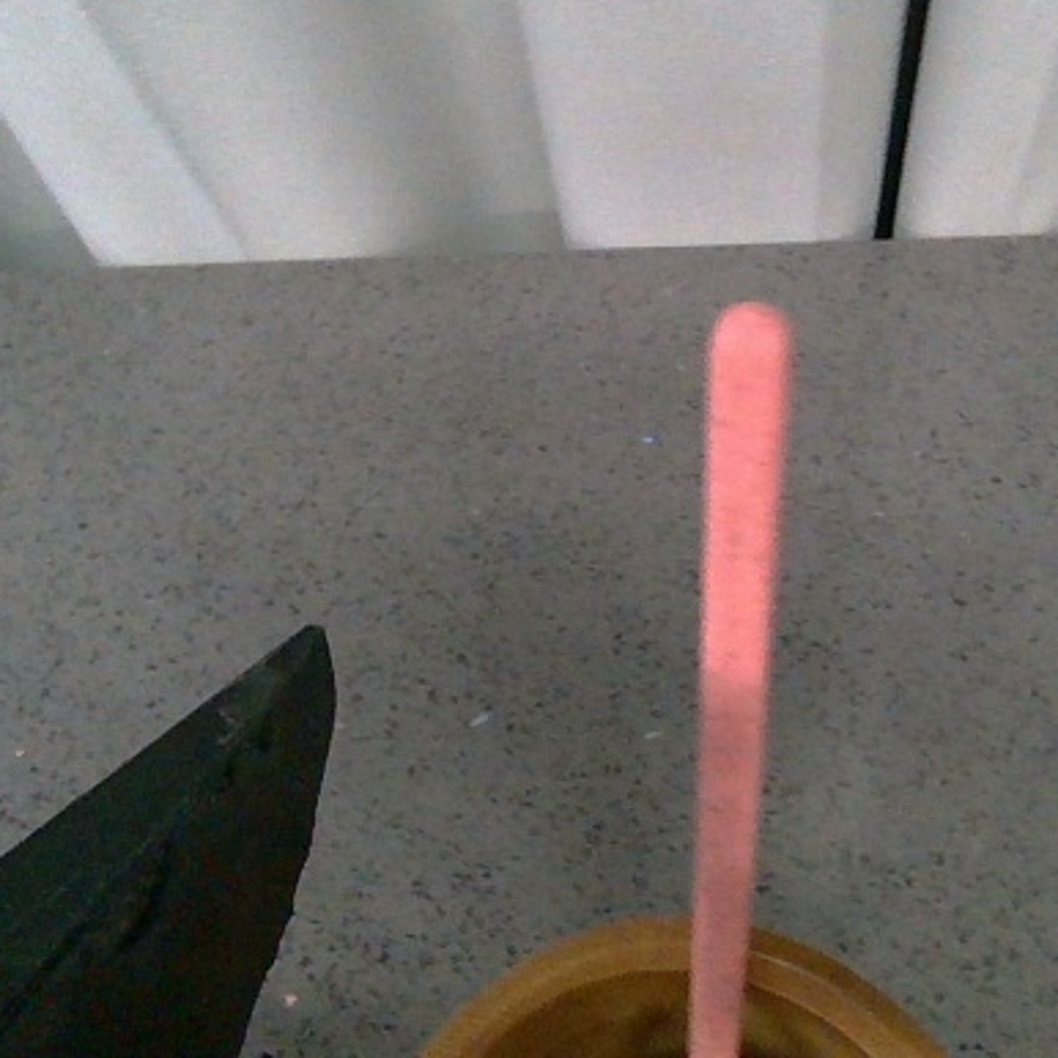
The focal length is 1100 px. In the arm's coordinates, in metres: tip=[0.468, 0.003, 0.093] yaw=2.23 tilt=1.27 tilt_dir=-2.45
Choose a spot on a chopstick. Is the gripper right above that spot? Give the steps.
Chopstick: at (738, 675)
Where the gripper would land: (759, 736)
Gap right in the image ≈ -0.002 m
Gap up in the image ≈ 0.004 m
Image right, in the arm's axes = (cos(yaw), sin(yaw)) = (cos(2.23), sin(2.23)) = (-0.612, 0.790)
Image up, in the arm's axes = (-sin(yaw), cos(yaw)) = (-0.790, -0.612)
Move = gap right × image right + gap up × image up = -0.002 × (-0.612, 0.790) + 0.004 × (-0.790, -0.612) = (-0.002, -0.004) m
Target = tip + move = (0.468, 0.003) + (-0.002, -0.004) = (0.466, -0.001) m
Distance to move = √((-0.002)² + (-0.004)²) = 0.004 m
Lined up (within 0.02 m)? 0.004 < 0.02, so yes
